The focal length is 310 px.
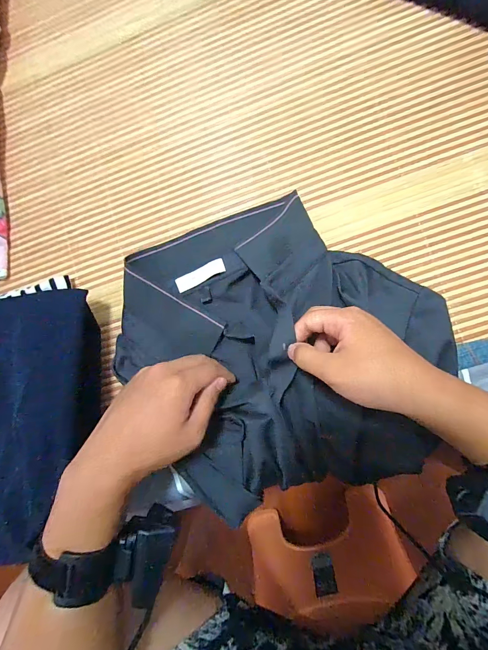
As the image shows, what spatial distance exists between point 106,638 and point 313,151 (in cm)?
49.8

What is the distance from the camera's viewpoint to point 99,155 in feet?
1.269

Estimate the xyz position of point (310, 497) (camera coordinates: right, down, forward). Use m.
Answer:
(0.166, 0.431, 0.783)

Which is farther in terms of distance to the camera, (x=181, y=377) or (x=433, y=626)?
(x=433, y=626)

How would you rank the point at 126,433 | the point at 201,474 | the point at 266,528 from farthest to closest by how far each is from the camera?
the point at 266,528, the point at 201,474, the point at 126,433

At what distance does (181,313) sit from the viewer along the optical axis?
1.114 feet

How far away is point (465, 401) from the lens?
0.210 m

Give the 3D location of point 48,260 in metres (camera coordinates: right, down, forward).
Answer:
(-0.236, -0.078, 0.380)

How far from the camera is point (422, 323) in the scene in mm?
301

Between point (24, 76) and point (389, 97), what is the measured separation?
441 mm

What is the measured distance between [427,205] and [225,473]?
34.8 cm

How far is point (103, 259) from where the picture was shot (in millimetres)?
372

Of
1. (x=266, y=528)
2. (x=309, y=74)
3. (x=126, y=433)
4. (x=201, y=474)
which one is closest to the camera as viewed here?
(x=126, y=433)

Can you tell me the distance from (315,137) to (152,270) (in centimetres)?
24.1

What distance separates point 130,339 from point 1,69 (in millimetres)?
394

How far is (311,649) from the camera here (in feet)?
1.286

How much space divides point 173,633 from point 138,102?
1.986 feet

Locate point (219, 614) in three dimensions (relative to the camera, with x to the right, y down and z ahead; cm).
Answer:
(-2.8, 33.7, 36.5)

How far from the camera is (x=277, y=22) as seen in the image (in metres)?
0.372

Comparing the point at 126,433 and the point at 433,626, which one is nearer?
the point at 126,433

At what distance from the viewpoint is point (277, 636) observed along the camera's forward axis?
384mm

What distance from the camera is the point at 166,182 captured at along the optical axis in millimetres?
371

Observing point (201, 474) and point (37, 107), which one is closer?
point (201, 474)
